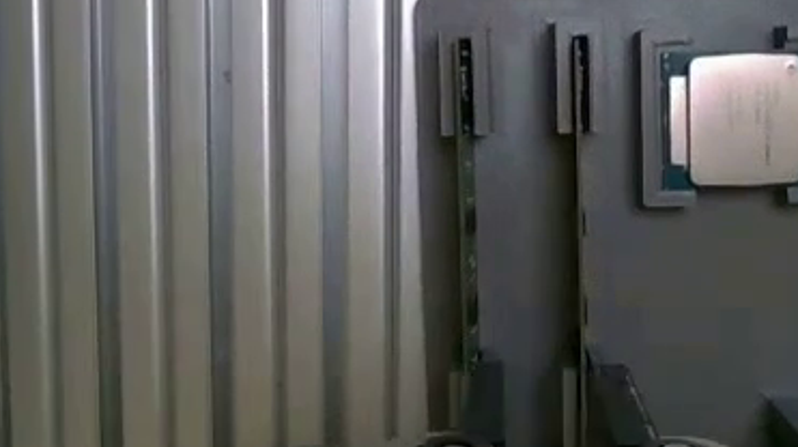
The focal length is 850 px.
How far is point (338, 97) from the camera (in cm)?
29.4
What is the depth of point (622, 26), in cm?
28.2
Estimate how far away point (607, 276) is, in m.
0.287
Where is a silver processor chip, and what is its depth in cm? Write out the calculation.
Position in the image: (747, 97)
Endpoints: (748, 54), (748, 185)
Apparent size = 185 − 54 = 131 px
True size ≈ 4.2 cm
Depth = focal length × true size ÷ apparent size = 850 × 4.2 ÷ 131 = 27.3 cm
